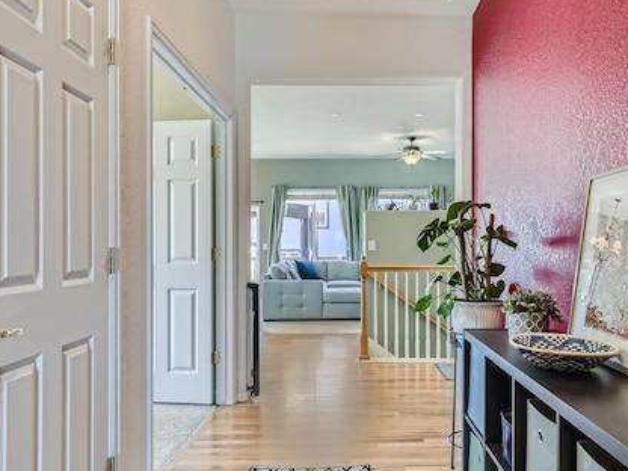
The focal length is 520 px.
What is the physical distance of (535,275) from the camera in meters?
2.40

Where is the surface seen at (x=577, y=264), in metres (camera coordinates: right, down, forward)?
(0.96, 0.11, 1.82)

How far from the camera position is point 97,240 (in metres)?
1.77

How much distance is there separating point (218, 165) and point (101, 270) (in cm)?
193

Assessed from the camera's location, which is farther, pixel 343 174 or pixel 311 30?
pixel 343 174

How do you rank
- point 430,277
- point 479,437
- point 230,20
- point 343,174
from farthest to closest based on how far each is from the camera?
1. point 343,174
2. point 430,277
3. point 230,20
4. point 479,437

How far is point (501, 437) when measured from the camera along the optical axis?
181cm

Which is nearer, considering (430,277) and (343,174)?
(430,277)

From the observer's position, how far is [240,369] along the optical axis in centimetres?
373

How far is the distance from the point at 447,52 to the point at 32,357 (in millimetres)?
3175

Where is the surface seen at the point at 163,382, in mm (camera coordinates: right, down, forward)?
(-1032, 1024, 3687)

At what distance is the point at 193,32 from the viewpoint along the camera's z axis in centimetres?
279

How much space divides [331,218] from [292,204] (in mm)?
766

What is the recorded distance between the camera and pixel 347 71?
3.63 metres

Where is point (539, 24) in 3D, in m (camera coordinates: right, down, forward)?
(1.05, -0.98, 2.33)

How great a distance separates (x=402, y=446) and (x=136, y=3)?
2.49 meters

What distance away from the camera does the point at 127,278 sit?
2.01m

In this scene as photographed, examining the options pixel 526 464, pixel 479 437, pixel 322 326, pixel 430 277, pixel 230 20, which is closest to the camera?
pixel 526 464

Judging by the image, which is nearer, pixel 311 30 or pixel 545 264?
pixel 545 264

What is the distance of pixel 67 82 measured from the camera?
5.21 feet

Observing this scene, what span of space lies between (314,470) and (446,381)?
177 centimetres

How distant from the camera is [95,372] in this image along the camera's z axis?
1773 millimetres

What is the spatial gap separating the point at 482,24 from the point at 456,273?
1.70 m
